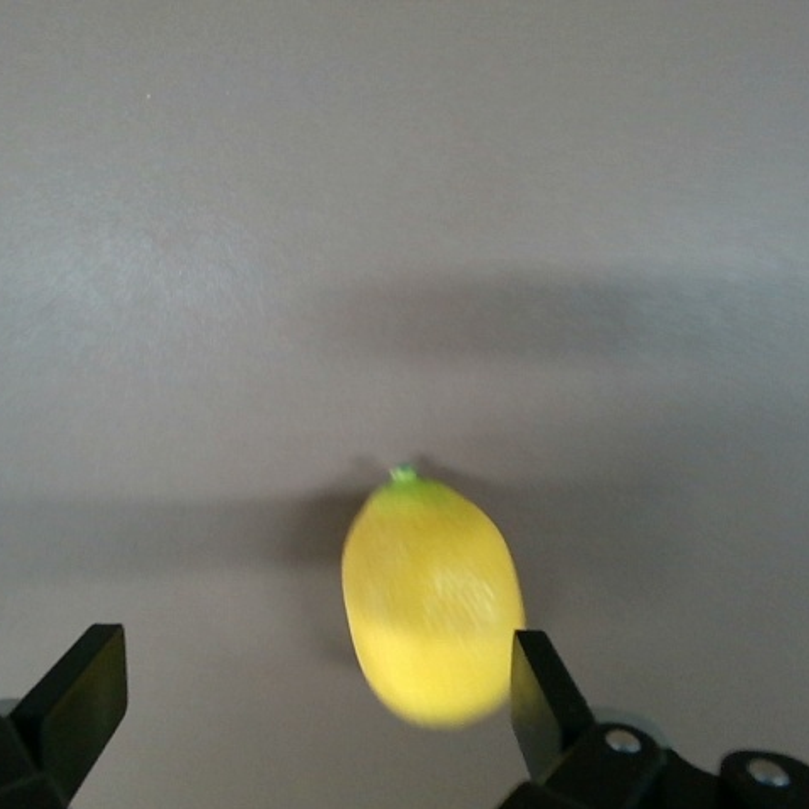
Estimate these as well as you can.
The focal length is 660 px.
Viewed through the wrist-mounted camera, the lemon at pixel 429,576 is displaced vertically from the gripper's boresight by 6mm up.
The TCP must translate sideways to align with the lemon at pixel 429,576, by 32mm right.
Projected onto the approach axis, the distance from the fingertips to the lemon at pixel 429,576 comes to 48mm.
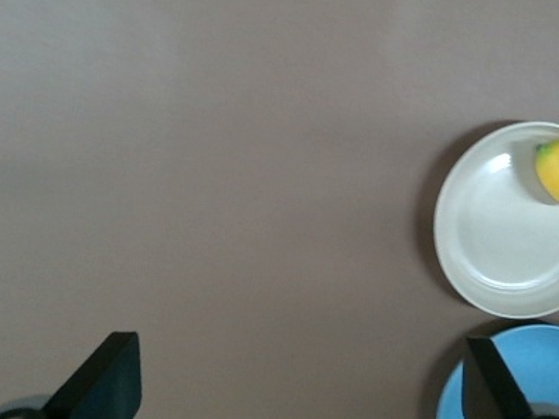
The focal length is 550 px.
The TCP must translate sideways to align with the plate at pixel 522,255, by 198mm right.
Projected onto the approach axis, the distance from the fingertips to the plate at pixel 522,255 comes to 387mm.
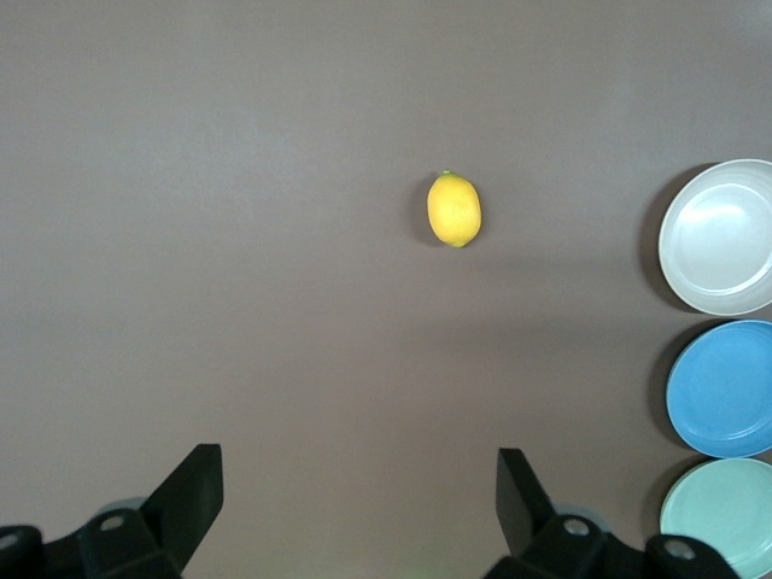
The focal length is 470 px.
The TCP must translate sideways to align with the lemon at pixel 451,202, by 81mm right.
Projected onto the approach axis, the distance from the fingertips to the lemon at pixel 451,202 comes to 390mm.
